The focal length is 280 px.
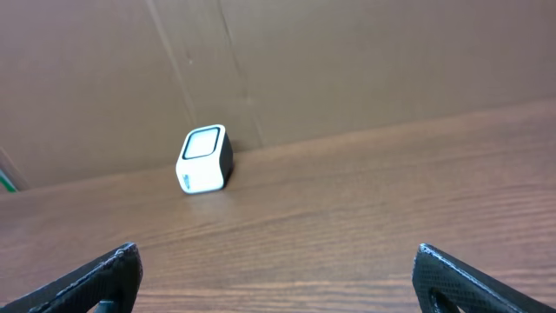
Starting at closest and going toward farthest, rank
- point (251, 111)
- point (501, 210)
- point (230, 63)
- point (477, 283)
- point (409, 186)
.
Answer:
point (477, 283) < point (501, 210) < point (409, 186) < point (230, 63) < point (251, 111)

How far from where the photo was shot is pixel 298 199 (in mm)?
445

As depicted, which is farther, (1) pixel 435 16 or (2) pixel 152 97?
(2) pixel 152 97

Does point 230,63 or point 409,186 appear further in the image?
point 230,63

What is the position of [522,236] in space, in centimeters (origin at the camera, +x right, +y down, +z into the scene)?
(25.3, 8.3, 28.6)

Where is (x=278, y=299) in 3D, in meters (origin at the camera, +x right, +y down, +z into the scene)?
(0.003, 0.151, 0.294)

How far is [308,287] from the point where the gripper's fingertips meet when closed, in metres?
0.231

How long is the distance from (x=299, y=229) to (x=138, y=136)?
1.742ft

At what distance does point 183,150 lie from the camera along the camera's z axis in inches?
22.18

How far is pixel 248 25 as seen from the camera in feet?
1.815

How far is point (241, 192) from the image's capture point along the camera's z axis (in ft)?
1.659

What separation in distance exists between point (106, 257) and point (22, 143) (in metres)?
0.993

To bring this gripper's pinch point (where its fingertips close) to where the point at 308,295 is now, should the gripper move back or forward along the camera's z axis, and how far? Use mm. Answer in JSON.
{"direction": "forward", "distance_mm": 194}

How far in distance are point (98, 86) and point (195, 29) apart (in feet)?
0.967

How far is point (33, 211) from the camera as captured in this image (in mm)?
678

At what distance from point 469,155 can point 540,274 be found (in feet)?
0.721

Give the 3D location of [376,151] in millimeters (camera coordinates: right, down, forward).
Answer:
(185, -6, 514)

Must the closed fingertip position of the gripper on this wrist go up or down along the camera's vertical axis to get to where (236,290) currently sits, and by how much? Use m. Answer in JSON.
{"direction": "down", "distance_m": 0.118}

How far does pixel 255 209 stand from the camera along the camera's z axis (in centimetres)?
44.8

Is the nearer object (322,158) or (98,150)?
(322,158)

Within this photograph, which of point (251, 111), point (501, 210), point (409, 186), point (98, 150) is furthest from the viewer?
point (98, 150)

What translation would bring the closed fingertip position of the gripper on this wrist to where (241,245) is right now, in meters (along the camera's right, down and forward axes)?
(-0.045, 0.088, 0.288)

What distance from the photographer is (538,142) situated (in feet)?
1.365

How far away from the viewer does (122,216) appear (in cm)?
54.1

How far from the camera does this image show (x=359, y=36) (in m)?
0.530

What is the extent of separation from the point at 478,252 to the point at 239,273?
10.21 inches

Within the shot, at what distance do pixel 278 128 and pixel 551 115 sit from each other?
0.490 meters
